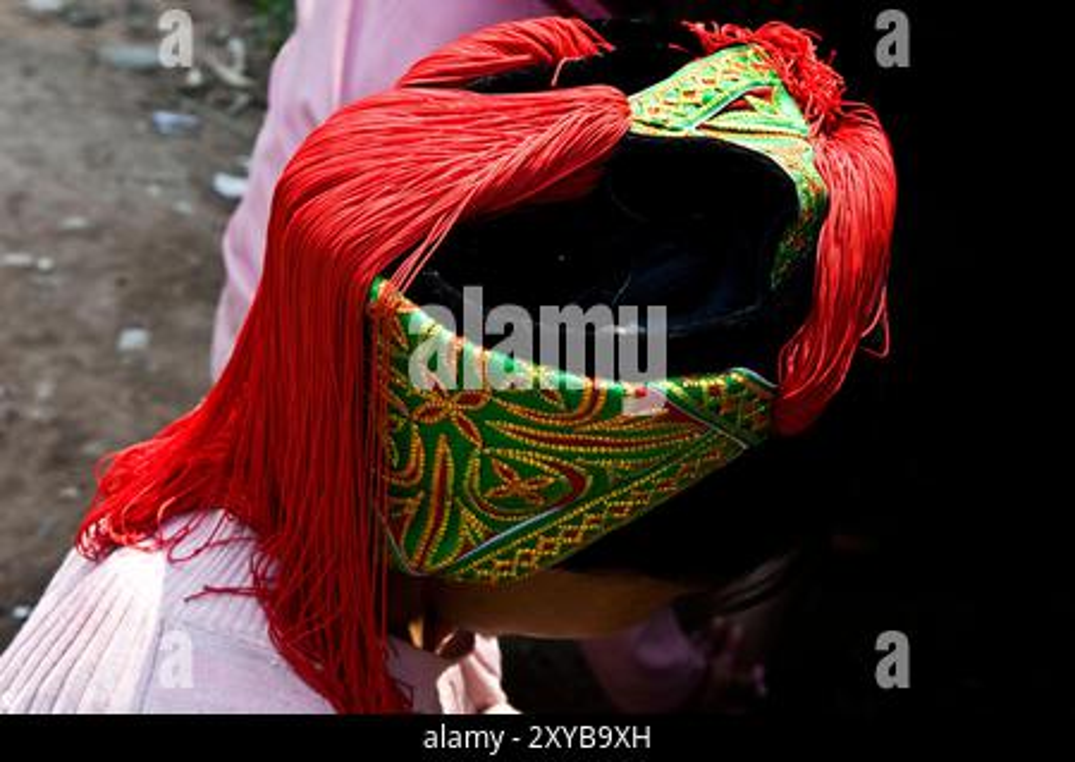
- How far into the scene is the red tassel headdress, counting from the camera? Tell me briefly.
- Close to 853 mm.
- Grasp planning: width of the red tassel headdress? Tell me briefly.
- Just about 225 mm.
